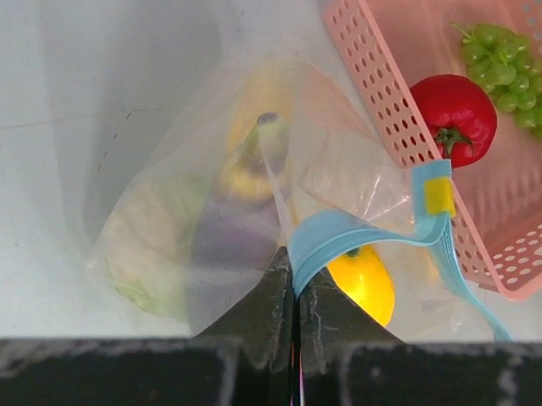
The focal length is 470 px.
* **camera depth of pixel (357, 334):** 3.2 inches
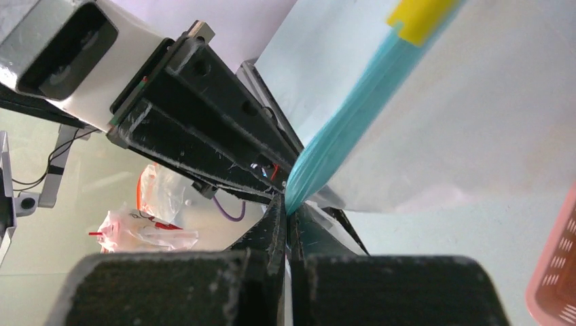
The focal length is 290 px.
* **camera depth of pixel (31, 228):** 53.0 inches
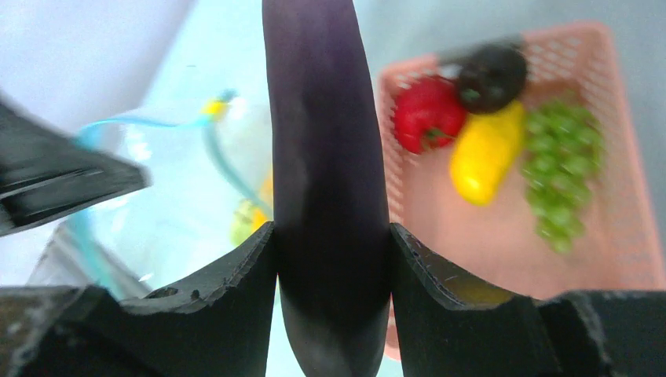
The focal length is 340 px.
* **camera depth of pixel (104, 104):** 25.8 inches
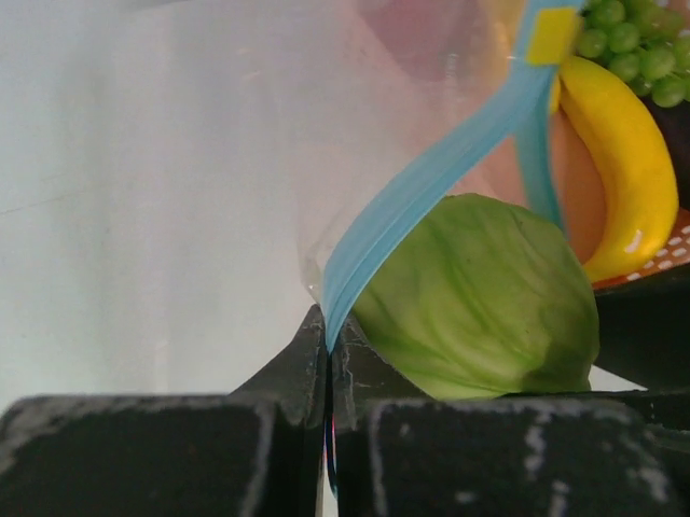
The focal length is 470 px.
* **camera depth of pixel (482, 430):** 1.3 inches
